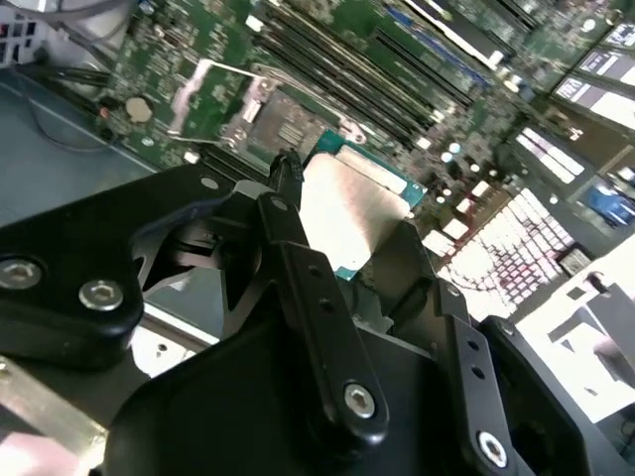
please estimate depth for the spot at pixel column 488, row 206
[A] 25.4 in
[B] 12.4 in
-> B
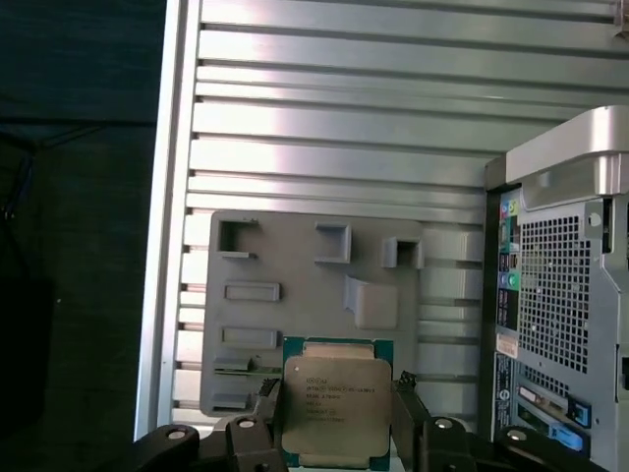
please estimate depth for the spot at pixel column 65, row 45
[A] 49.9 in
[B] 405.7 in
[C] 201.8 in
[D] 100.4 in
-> A
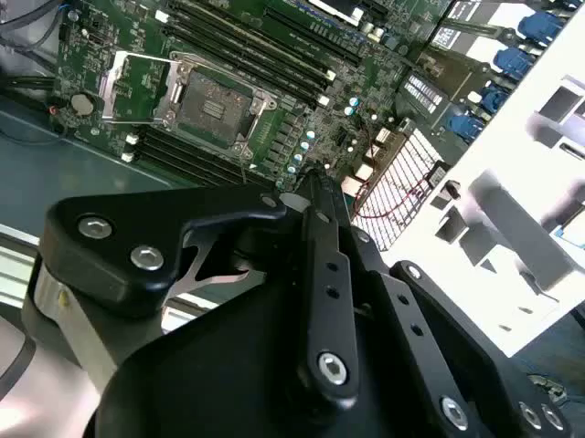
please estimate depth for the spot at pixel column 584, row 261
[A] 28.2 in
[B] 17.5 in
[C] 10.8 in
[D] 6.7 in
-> B
